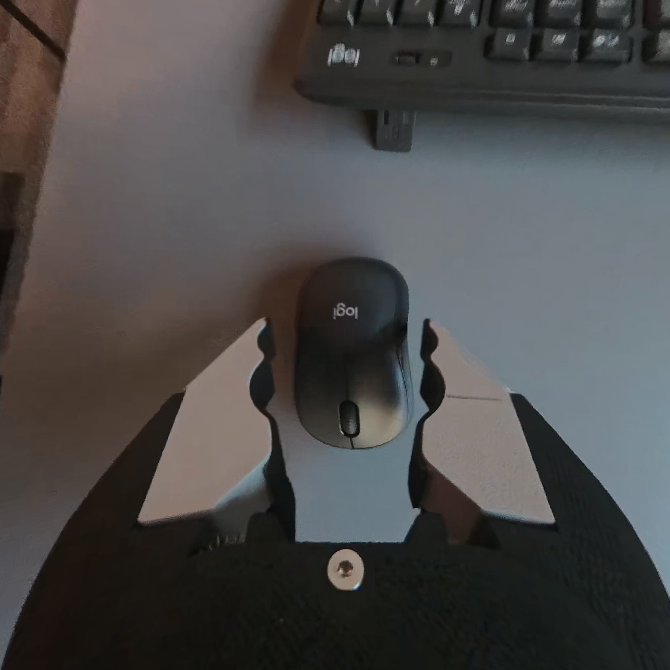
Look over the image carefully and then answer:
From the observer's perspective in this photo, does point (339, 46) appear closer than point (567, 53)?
No

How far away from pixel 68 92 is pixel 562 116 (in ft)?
1.03

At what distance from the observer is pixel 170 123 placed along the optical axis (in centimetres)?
22.2

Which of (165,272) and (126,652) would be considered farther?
(165,272)

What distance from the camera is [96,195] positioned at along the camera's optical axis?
228 millimetres

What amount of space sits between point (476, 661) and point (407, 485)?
0.13 m

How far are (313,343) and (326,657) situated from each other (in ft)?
0.39

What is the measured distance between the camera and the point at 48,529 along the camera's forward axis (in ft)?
0.68

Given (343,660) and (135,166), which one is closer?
(343,660)

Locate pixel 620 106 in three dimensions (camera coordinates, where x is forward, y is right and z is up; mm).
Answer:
(141, 128, 101)

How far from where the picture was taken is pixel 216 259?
205 millimetres

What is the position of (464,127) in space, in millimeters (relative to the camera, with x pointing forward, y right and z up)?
(181, 73, 116)

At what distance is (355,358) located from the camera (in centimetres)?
14.7

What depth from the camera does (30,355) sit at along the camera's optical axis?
22.4 centimetres

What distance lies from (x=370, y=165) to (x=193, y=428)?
0.569 ft

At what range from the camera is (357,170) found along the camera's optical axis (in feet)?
0.63

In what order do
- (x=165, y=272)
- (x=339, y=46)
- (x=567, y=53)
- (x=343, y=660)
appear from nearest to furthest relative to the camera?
(x=343, y=660), (x=567, y=53), (x=339, y=46), (x=165, y=272)

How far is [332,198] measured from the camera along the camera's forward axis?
0.19 metres

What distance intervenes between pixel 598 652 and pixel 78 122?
1.132 ft

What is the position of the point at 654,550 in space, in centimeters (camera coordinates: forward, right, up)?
(14.1, 15.4, -10.3)

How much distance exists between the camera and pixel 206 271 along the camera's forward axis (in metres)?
0.21

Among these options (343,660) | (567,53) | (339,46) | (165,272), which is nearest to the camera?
(343,660)
